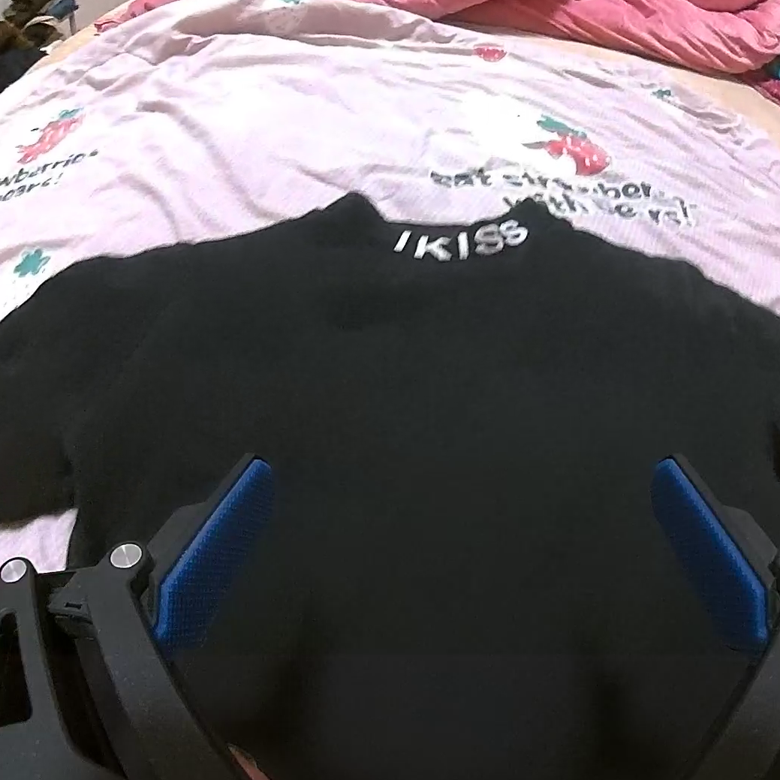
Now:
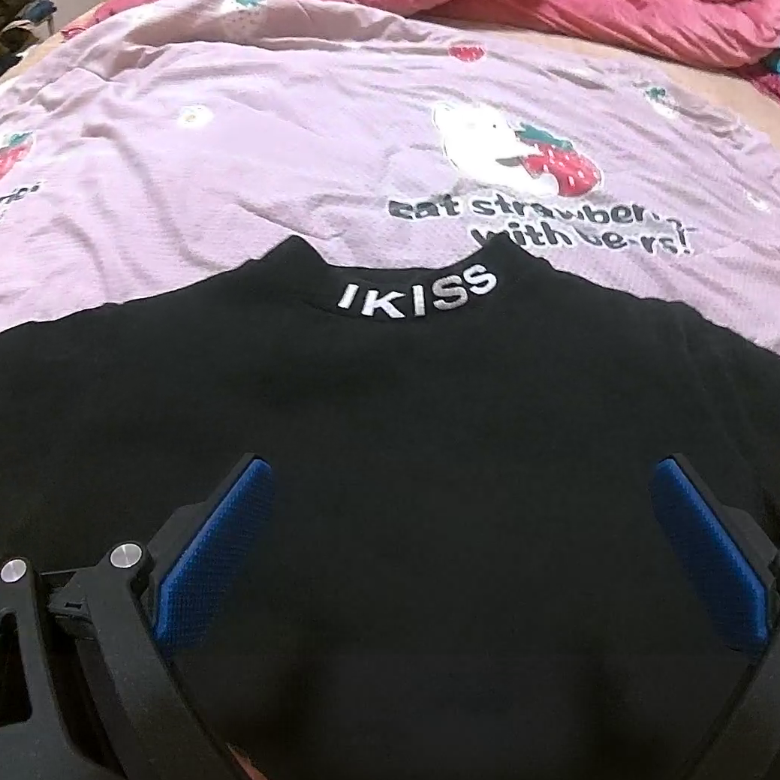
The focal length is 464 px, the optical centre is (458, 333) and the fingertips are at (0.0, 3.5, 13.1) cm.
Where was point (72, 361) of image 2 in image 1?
[147, 288]
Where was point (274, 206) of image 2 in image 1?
[330, 171]
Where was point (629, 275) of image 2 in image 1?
[639, 238]
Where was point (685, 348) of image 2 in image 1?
[691, 301]
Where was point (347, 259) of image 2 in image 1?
[398, 215]
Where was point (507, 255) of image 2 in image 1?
[537, 214]
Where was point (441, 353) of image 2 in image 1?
[482, 288]
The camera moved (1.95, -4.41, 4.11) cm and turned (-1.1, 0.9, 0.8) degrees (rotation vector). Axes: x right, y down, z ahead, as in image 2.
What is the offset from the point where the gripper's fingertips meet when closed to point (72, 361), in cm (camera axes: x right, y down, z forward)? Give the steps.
Match in image 1: (147, 288)
Lens distortion: too large to triangulate
Estimated depth ≈ 18.5 cm
Right of the camera ≈ -20.9 cm
Down from the camera ≈ 1.5 cm
From the fingertips = (right, down, depth) - fingertips = (-20.9, 1.5, 18.5) - (0.0, 3.5, 13.1) = (-20.9, -2.0, 5.4) cm
Would closing now pinch that exact spot? no
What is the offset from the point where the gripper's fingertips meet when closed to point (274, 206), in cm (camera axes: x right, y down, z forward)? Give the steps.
Match in image 1: (330, 171)
Lens distortion: too large to triangulate
Estimated depth ≈ 29.5 cm
Right of the camera ≈ -12.8 cm
Down from the camera ≈ -8.8 cm
From the fingertips = (right, down, depth) - fingertips = (-12.8, -8.8, 29.5) - (0.0, 3.5, 13.1) = (-12.8, -12.3, 16.4) cm
Would closing now pinch that exact spot? no
